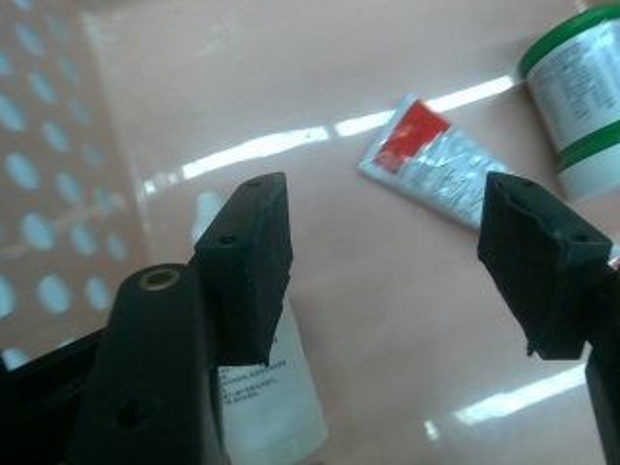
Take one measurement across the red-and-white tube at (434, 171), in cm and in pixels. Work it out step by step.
True size: about 3.0 cm
Opposite edges: (417, 198), (462, 131)
Size in the image = sqrt((462 - 417)^2 + (198 - 131)^2) = 81 px
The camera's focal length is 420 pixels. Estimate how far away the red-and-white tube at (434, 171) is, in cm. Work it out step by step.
Depth = focal length * true size / size in the image = 420 * 3.0 / 81 = 15.6 cm
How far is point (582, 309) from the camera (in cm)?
7.8
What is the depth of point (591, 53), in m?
0.13
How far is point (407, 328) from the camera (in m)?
0.15
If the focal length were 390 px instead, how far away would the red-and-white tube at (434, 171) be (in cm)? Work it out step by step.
Depth = focal length * true size / size in the image = 390 * 3.0 / 81 = 14.4 cm
